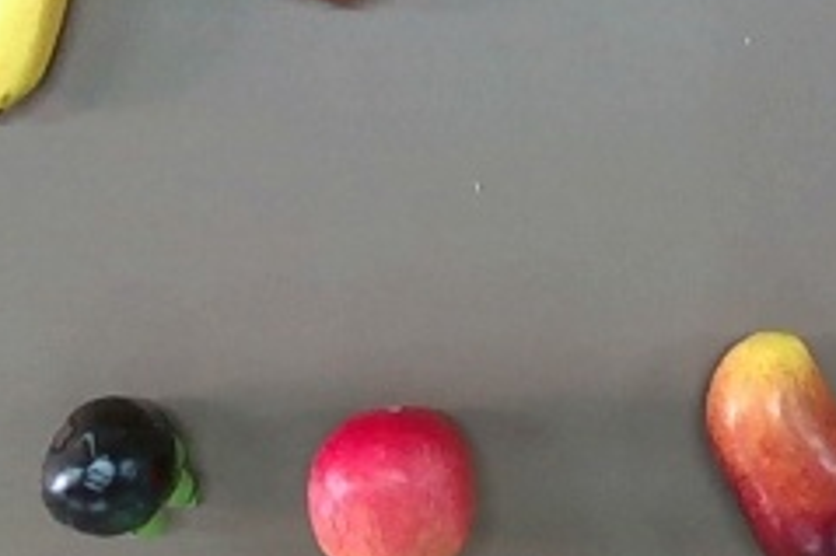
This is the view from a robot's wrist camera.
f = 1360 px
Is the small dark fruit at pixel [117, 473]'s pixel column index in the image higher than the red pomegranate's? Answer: no
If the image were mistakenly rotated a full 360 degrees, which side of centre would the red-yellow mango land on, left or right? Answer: right
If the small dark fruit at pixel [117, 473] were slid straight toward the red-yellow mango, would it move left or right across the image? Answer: right
